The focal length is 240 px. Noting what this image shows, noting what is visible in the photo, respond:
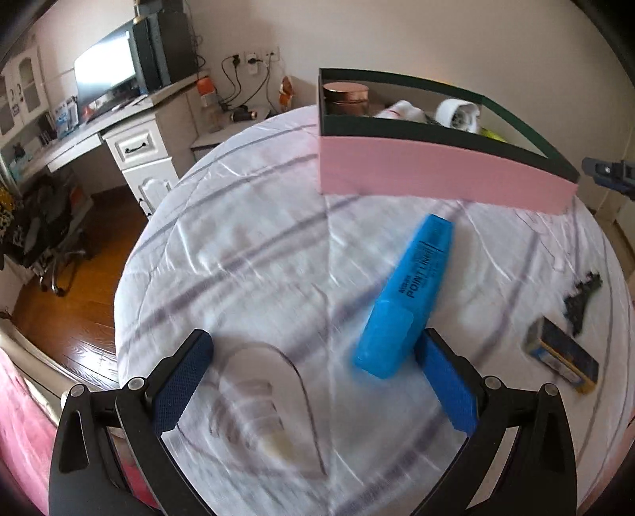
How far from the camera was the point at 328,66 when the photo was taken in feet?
2.966

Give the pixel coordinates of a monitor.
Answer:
[106, 72]

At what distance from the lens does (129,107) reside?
21.61 inches

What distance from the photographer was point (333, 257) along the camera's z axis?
13.3cm

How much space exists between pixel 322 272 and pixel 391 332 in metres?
0.051

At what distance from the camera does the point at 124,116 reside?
22.21 inches

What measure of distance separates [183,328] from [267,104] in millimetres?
1278

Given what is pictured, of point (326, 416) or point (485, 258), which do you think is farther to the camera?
point (485, 258)

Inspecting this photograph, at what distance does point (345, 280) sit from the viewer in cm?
12.4

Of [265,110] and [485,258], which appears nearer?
[485,258]

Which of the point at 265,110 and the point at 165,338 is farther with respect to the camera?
the point at 265,110

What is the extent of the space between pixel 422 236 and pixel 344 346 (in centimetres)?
7.2

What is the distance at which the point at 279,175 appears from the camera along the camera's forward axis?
184 millimetres

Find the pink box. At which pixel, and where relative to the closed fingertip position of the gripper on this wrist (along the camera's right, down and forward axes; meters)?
[437,175], offset (0.091, -0.097, 0.022)

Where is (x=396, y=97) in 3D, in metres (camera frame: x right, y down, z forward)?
(0.126, -0.244, 0.288)

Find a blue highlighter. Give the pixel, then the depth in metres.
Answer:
(409,294), 0.098 metres

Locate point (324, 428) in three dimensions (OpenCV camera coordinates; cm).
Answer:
(0.5, 6.6, 8.0)

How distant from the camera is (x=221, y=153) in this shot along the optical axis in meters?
0.216

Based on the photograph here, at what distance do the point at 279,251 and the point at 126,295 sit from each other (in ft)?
0.343

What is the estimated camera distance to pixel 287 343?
0.103 meters
